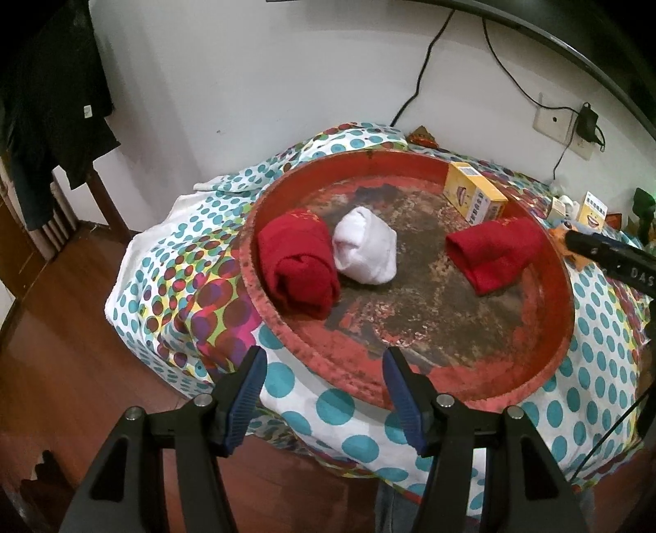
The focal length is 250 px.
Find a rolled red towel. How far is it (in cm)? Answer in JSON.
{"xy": [297, 266], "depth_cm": 15.1}
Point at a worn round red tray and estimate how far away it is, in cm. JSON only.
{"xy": [459, 372], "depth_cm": 15.5}
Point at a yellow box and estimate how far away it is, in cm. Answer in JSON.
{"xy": [473, 192], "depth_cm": 23.6}
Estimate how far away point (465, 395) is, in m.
0.143
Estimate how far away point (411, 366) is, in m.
0.161
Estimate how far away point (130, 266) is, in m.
0.408
